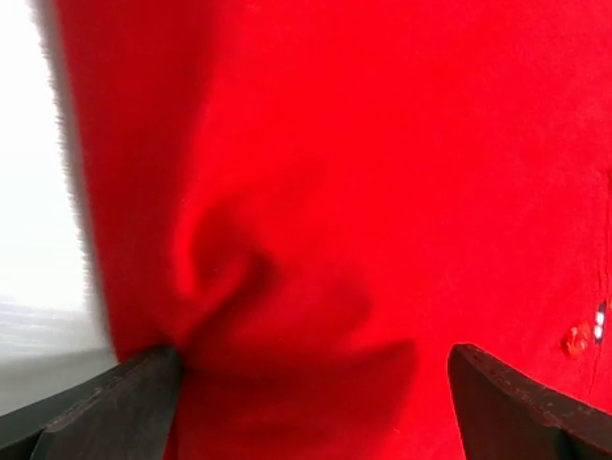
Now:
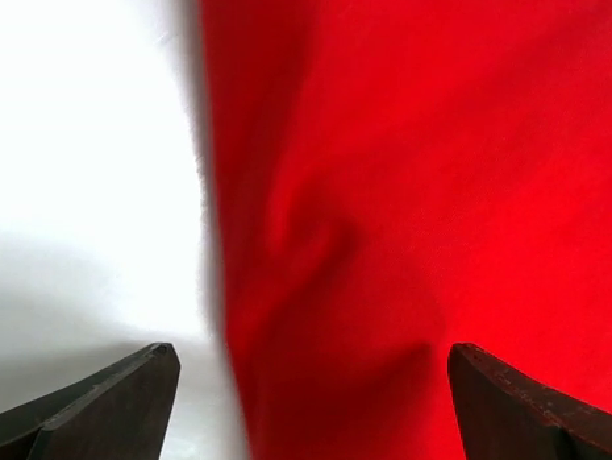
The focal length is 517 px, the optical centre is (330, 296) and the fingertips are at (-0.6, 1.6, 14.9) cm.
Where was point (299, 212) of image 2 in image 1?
[203, 253]
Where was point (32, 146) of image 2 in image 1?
out of view
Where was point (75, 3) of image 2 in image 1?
out of view
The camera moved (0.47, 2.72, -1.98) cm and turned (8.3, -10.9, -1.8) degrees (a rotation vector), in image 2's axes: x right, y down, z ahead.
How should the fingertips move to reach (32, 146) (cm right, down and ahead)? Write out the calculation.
Match in image 1: out of view, so can't triangulate
Depth by eye ≈ 14.1 cm
Right of the camera = (x - centre x) × depth / focal length = (32 - 330) × 14.1 / 517 = -8.1 cm
Down from the camera = (y - centre y) × depth / focal length = (146 - 296) × 14.1 / 517 = -4.1 cm
From the fingertips = (right, down, depth) - fingertips = (-8.1, -4.1, 14.1) - (-0.6, 1.6, 14.9) = (-7.5, -5.7, -0.8) cm
Between the fingers? no
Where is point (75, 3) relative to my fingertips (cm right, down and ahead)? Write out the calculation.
Match in image 1: out of view, so can't triangulate
Depth by eye ≈ 14.2 cm
Right of the camera ≈ -7.1 cm
Down from the camera ≈ -8.2 cm
From the fingertips = (right, down, depth) - fingertips = (-7.1, -8.2, 14.2) - (-0.6, 1.6, 14.9) = (-6.5, -9.8, -0.7) cm
Between the fingers? no
